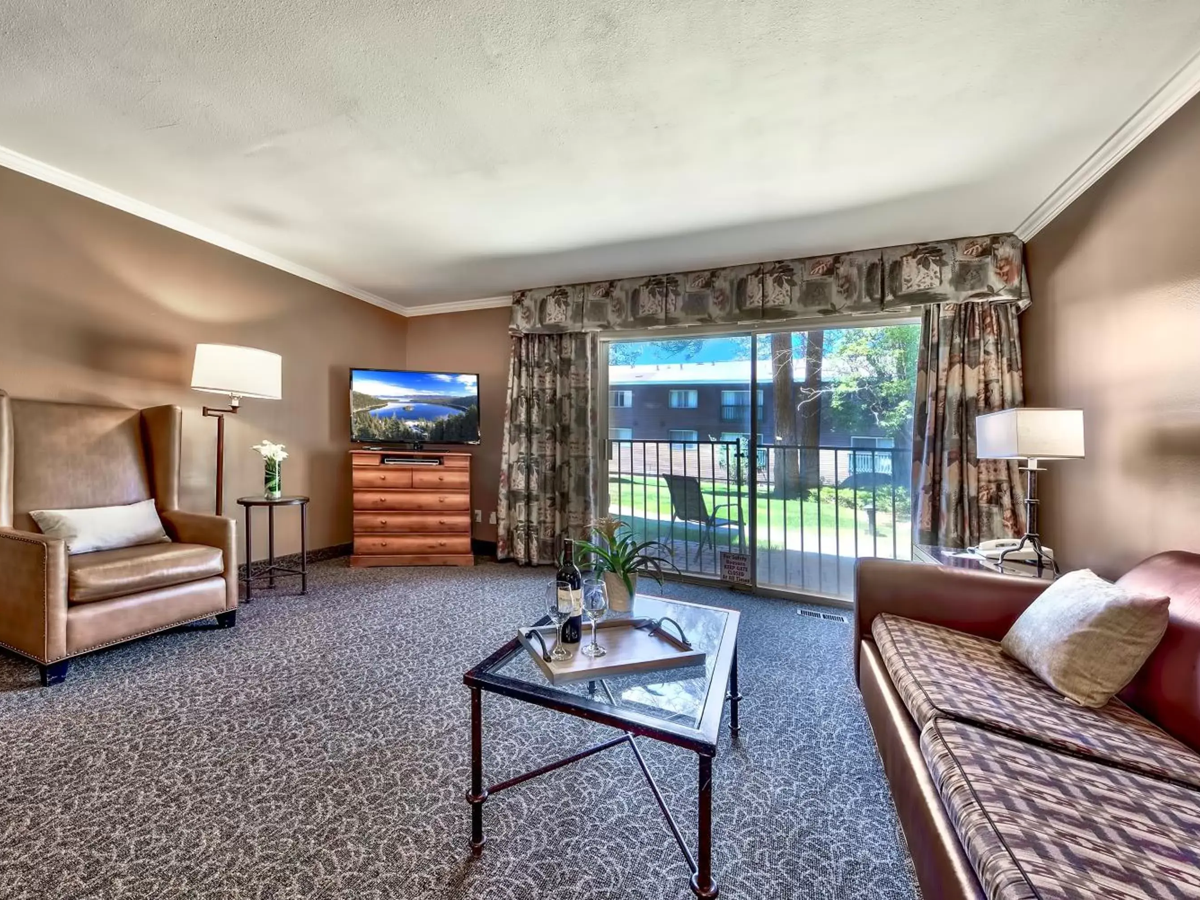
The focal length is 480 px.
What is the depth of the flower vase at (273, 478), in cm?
331.2
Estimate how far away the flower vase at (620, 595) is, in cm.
176.7
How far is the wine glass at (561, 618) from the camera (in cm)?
148.6
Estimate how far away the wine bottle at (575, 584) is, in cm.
150.2
